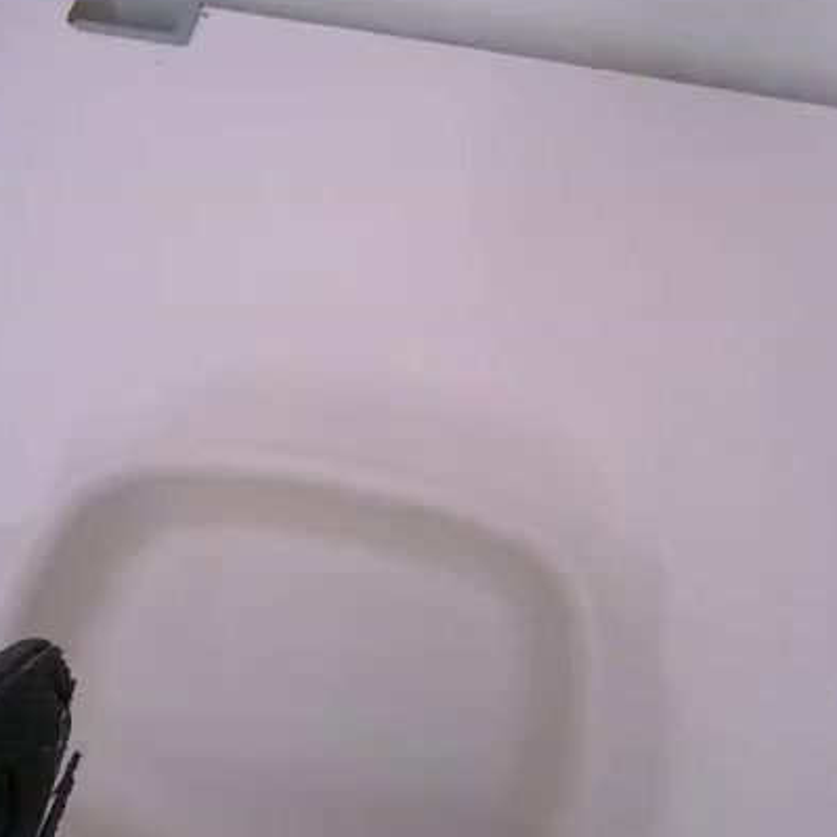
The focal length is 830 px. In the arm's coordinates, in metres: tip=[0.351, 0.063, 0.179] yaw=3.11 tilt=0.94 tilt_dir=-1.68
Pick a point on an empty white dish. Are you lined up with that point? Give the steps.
Empty white dish: at (313, 666)
Spot straight below the gripper: (406, 768)
Error right in the image ~ -0.034 m
Error up in the image ~ 0.033 m
Image right, in the arm's axes = (cos(yaw), sin(yaw)) = (cos(3.11), sin(3.11)) = (-1.000, 0.032)
Image up, in the arm's axes = (-sin(yaw), cos(yaw)) = (-0.032, -1.000)
Move = error right * image right + error up * image up = -0.034 * (-1.000, 0.032) + 0.033 * (-0.032, -1.000) = (0.033, -0.034) m
Goal = tip + move = (0.351, 0.063) + (0.033, -0.034) = (0.384, 0.029) m
Distance to move = sqrt(0.033**2 + (-0.034)**2) = 0.047 m
Lined up (within 0.02 m)? 0.047 >= 0.02, so no
